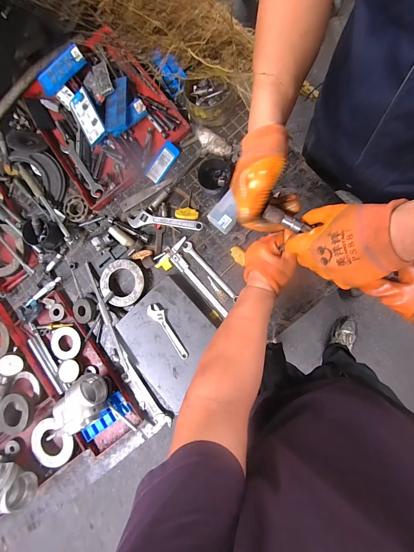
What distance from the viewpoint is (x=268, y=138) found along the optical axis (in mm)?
345

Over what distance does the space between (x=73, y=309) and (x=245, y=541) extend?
0.63 m

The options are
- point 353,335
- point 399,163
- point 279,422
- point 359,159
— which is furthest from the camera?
point 353,335

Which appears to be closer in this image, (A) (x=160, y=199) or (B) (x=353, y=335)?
(A) (x=160, y=199)

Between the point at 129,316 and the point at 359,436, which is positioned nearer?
the point at 359,436

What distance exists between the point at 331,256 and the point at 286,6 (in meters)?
0.35

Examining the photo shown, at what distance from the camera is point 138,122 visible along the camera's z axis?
711 mm

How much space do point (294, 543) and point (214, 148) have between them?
0.67 m

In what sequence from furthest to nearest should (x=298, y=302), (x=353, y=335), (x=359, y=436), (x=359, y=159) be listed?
1. (x=353, y=335)
2. (x=298, y=302)
3. (x=359, y=159)
4. (x=359, y=436)

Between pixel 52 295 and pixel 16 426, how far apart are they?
35.3cm

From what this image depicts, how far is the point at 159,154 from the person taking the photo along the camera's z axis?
2.156 feet

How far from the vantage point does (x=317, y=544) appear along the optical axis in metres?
0.19

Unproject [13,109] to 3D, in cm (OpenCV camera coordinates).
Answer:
(-53.7, -46.0, 73.7)

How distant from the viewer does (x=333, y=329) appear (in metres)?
1.37

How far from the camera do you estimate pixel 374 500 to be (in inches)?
9.42

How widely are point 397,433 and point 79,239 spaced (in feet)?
2.46

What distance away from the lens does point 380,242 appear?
30.4 centimetres

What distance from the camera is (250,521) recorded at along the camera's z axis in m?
0.21

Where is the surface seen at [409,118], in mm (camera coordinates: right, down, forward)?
(274, -214, 361)

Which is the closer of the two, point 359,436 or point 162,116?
point 359,436

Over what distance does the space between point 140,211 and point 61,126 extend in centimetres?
34.5

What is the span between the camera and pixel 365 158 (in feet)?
1.59

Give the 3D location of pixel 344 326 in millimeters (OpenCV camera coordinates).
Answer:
(701, 258, 1360)
